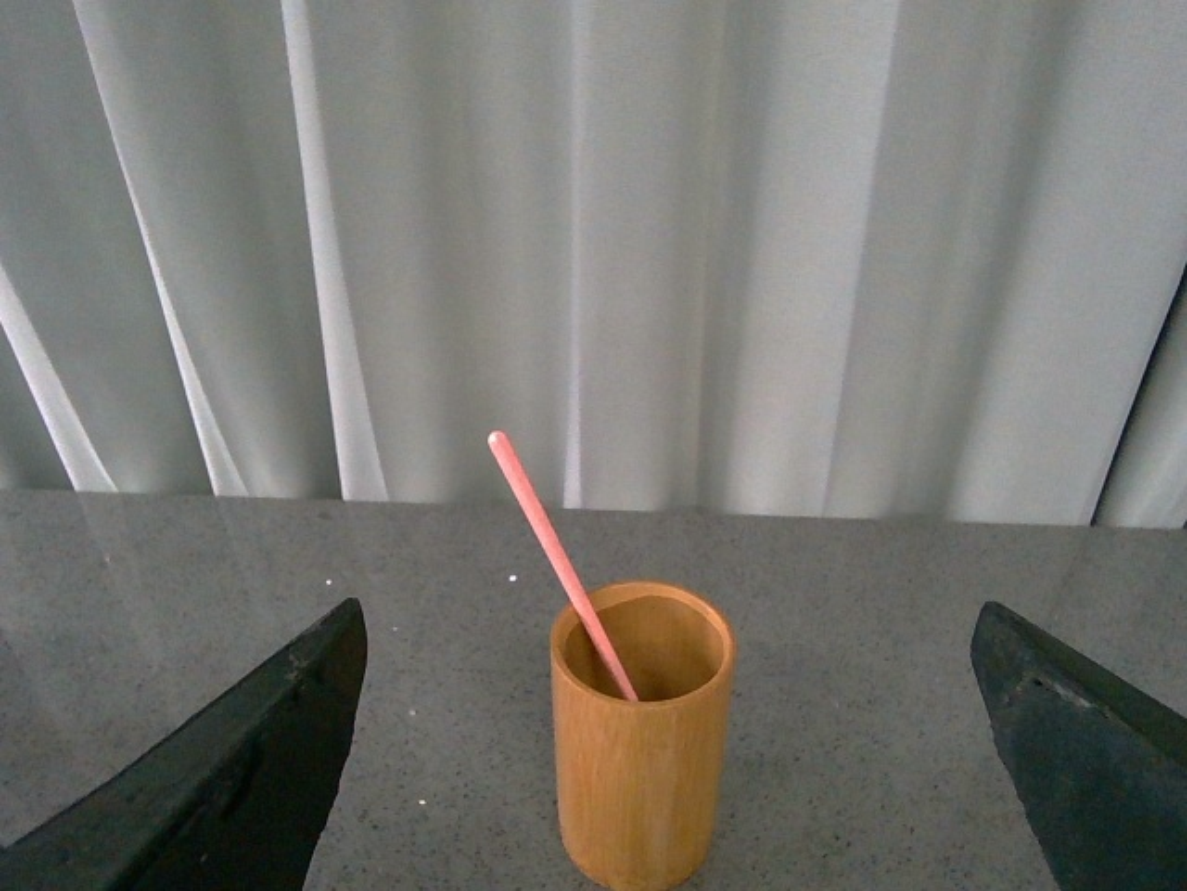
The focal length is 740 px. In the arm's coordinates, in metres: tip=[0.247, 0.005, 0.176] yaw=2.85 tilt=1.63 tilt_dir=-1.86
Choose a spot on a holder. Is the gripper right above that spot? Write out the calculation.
Holder: pixel (640, 734)
Where the gripper would land: below the picture
Gap right in the picture ≈ 0.005 m
Gap up in the picture ≈ 0.135 m
Picture right, in the arm's axes = (cos(yaw), sin(yaw)) = (cos(2.85), sin(2.85)) = (-0.958, 0.287)
Picture up, in the arm's axes = (-sin(yaw), cos(yaw)) = (-0.287, -0.958)
Move = gap right * picture right + gap up * picture up = 0.005 * (-0.958, 0.287) + 0.135 * (-0.287, -0.958) = (-0.044, -0.128) m
New position = tip + move = (0.247, 0.005) + (-0.044, -0.128) = (0.203, -0.123) m
Distance to move = sqrt((-0.044)^2 + (-0.128)^2) = 0.135 m
Lined up (within 0.02 m)? 0.135 >= 0.02, so no
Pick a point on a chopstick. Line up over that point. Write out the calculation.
Chopstick: pixel (559, 559)
Where the gripper would land: below the picture
Gap right in the picture ≈ -0.028 m
Gap up in the picture ≈ 0.198 m
Picture right, in the arm's axes = (cos(yaw), sin(yaw)) = (cos(2.85), sin(2.85)) = (-0.958, 0.287)
Picture up, in the arm's axes = (-sin(yaw), cos(yaw)) = (-0.287, -0.958)
Move = gap right * picture right + gap up * picture up = -0.028 * (-0.958, 0.287) + 0.198 * (-0.287, -0.958) = (-0.030, -0.198) m
New position = tip + move = (0.247, 0.005) + (-0.030, -0.198) = (0.217, -0.193) m
Distance to move = sqrt((-0.030)^2 + (-0.198)^2) = 0.200 m
Lined up to begin with (within 0.02 m)? 0.200 >= 0.02, so no
